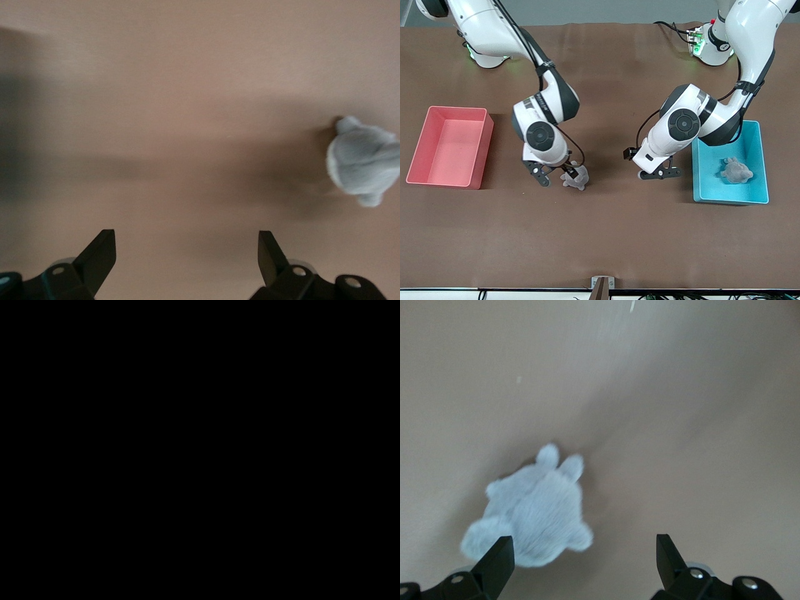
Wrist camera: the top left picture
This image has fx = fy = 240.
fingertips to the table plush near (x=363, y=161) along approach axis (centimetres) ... 10.6
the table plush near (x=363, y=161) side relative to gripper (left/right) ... right
